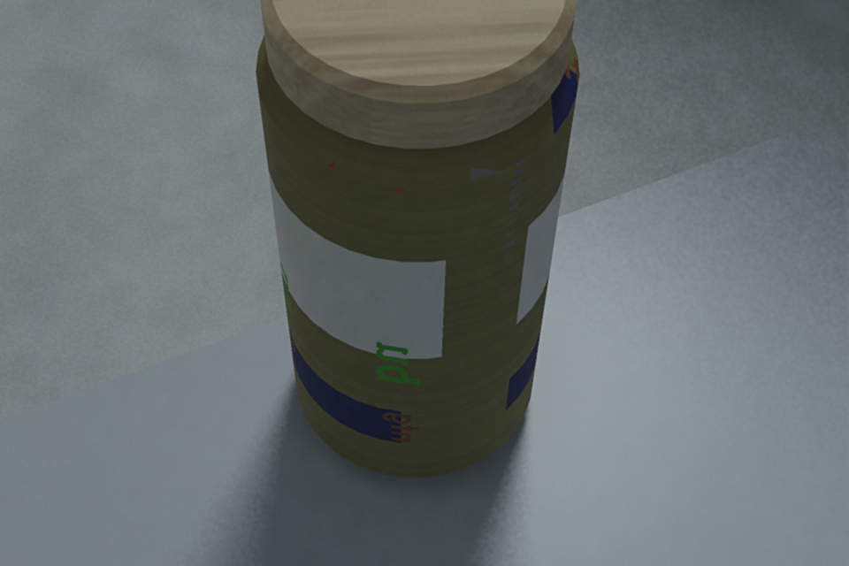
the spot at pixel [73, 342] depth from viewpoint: 34.0 centimetres
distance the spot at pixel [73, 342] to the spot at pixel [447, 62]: 16.8 centimetres
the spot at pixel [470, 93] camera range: 21.1 centimetres
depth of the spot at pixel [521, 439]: 32.4 centimetres
